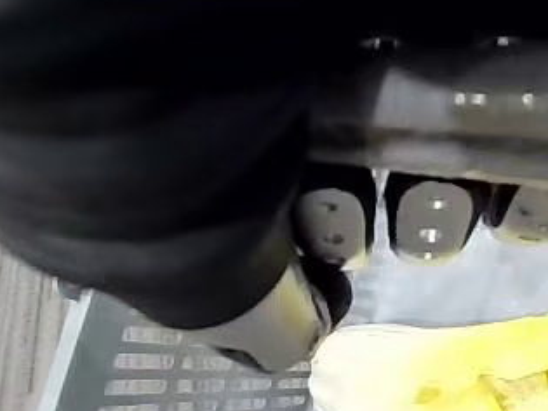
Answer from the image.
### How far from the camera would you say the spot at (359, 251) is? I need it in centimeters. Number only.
9.5

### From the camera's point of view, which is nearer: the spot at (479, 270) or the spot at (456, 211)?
spot at (456, 211)

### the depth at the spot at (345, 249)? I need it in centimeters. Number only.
9.4

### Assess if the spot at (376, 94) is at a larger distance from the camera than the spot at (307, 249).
nope

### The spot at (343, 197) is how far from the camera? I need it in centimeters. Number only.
8.4

